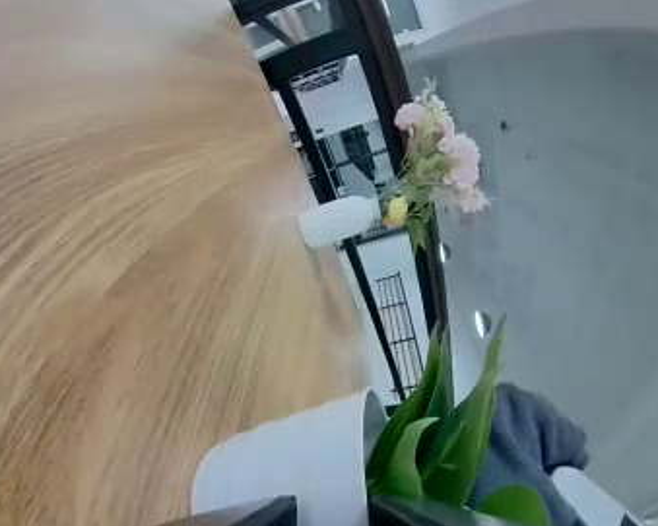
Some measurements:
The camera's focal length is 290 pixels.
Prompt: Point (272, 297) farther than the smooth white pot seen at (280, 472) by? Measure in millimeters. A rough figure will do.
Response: 194 millimeters

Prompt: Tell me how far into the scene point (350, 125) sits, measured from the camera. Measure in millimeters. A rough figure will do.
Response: 6011 millimeters

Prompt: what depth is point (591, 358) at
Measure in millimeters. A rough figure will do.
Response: 2982 millimeters

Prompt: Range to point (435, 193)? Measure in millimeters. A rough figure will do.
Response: 450 millimeters

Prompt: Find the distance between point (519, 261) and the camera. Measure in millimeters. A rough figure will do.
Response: 4396 millimeters

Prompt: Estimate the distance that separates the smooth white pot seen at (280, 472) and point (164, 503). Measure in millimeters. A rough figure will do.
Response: 60 millimeters

